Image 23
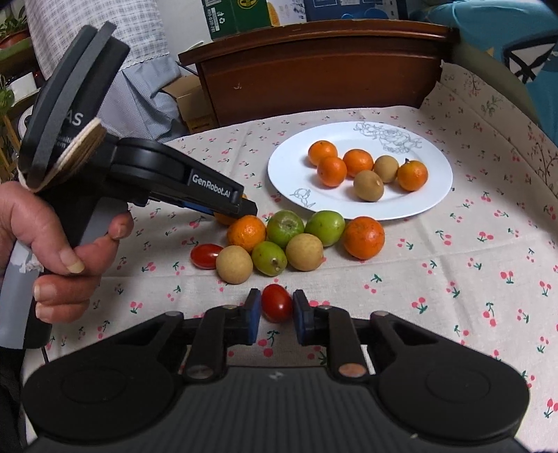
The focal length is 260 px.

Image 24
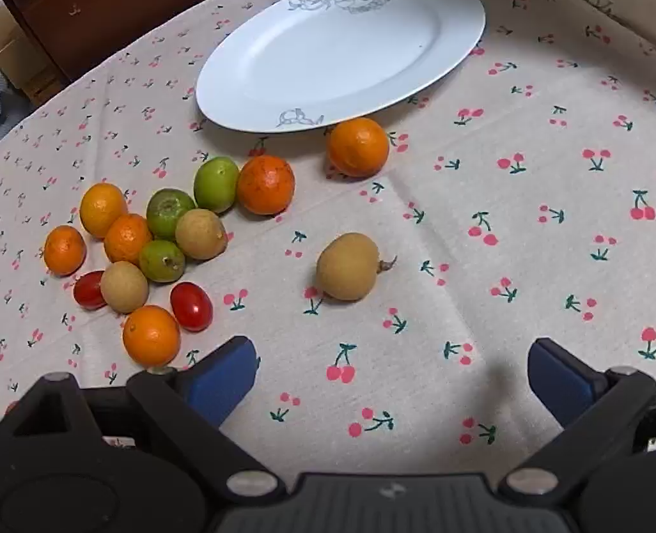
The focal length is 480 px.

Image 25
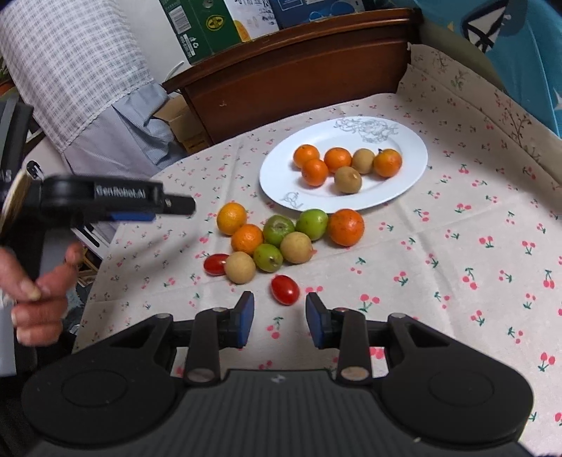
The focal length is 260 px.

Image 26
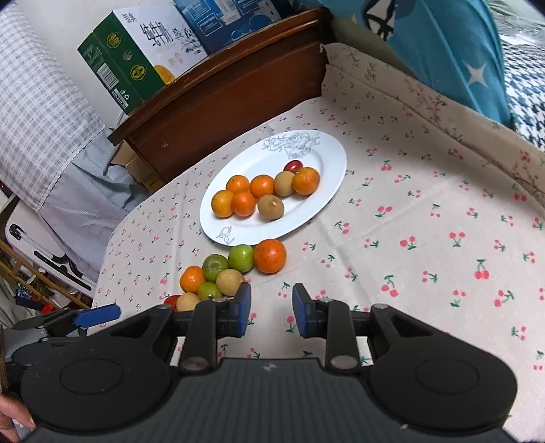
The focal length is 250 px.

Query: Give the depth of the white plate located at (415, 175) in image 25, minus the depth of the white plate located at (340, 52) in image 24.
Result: -7.2 centimeters.
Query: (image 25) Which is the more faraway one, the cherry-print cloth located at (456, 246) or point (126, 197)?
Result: The cherry-print cloth located at (456, 246).
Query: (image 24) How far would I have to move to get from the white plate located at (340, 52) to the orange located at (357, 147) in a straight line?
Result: About 11.1 centimeters.
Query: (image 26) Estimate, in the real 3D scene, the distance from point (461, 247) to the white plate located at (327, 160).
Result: About 18.3 centimeters.
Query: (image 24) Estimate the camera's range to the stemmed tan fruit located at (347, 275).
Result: About 19.7 centimeters.
